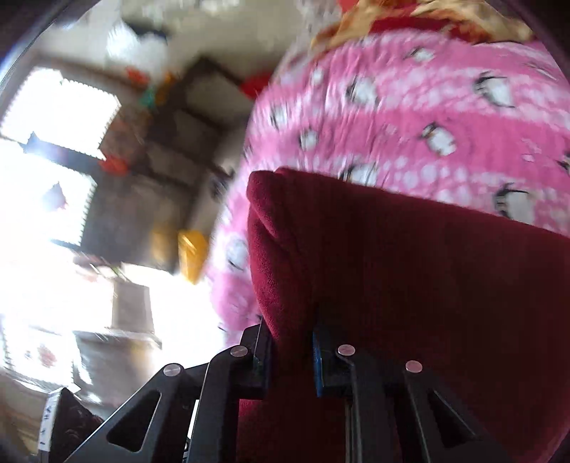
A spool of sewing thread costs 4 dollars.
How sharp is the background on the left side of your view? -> Very blurry, with bright overexposed patches
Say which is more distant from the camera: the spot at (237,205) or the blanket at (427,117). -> The spot at (237,205).
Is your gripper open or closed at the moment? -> My gripper looks mostly closed, with its fingertips close together on the dark red cloth.
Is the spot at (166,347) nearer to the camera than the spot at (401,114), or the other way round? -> The spot at (401,114).
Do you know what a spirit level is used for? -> A spirit level is used to check whether a surface is perfectly horizontal or vertical.
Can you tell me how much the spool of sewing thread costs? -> The spool of sewing thread costs 4 dollars.
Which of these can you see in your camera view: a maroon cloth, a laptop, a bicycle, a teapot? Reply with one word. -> Cloth
